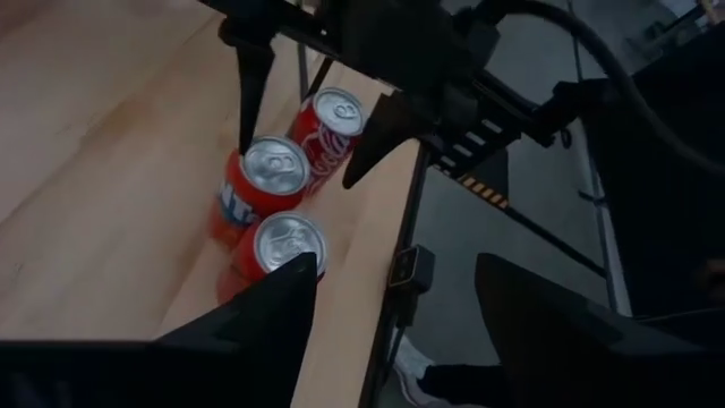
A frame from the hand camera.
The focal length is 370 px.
The camera is separated from the spot at pixel (658,231) by 2.24 m.
When the spot at pixel (206,331) and the spot at pixel (278,255) are compared by distance to the camera, the closer is the spot at pixel (206,331).
Between the spot at pixel (557,257) and the spot at pixel (83,332), the one closer to the camera is the spot at pixel (83,332).
The estimated depth of the spot at pixel (688,120) from the camera is 2.33 m.
The distance from the camera to the spot at pixel (399,364) comes out to 1.23 m.
